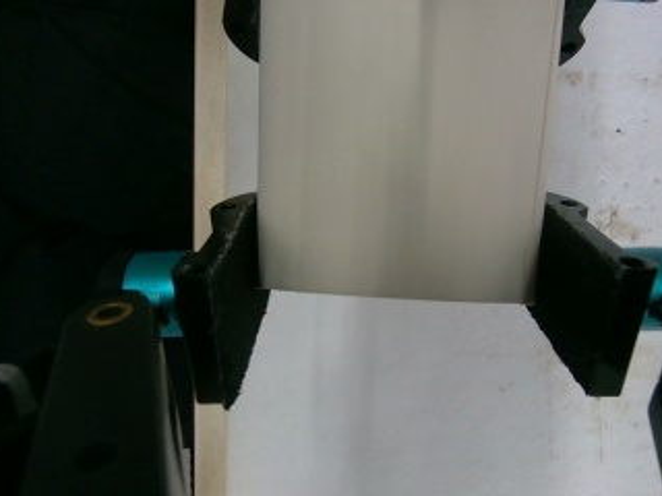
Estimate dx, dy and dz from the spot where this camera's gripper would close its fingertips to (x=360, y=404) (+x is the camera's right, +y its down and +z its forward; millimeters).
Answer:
(-2, 62, 85)

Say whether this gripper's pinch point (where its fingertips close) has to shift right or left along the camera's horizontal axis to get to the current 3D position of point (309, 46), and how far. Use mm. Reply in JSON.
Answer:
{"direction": "left", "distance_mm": 19}

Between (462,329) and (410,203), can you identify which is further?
(462,329)

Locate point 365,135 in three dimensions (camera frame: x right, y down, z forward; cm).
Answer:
(0.5, -1.7, 6.9)

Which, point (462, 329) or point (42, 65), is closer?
point (462, 329)

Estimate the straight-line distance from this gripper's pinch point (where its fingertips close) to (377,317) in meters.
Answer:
0.090

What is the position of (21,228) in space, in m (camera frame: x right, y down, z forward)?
(-0.217, -0.014, 0.329)

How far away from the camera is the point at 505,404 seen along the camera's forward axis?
195 millimetres

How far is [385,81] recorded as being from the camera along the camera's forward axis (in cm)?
6.7

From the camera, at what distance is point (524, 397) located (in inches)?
7.68

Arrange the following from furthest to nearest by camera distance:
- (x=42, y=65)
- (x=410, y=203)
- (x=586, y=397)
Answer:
1. (x=42, y=65)
2. (x=586, y=397)
3. (x=410, y=203)

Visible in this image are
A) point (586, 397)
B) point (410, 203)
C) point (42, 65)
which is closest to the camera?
point (410, 203)

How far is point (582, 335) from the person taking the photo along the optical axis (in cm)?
7.1

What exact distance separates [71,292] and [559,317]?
341 millimetres

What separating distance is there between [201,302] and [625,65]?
8.96 inches

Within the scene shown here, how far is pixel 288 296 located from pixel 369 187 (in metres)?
0.134

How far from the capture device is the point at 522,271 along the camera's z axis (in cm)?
7.5

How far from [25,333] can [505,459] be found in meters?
0.312

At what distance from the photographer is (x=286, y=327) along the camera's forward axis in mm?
199

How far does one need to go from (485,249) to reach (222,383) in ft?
0.152

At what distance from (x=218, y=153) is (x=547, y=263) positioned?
15.7 centimetres

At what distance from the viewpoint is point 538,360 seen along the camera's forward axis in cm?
19.6

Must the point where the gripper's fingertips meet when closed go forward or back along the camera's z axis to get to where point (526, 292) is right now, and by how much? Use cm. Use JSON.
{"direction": "back", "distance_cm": 3.4}

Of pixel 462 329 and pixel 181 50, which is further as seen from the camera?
pixel 181 50

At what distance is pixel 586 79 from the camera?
201 millimetres

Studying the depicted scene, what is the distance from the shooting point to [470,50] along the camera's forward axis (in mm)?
65

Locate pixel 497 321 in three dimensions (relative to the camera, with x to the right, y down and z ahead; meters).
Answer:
(0.075, 0.033, 0.197)
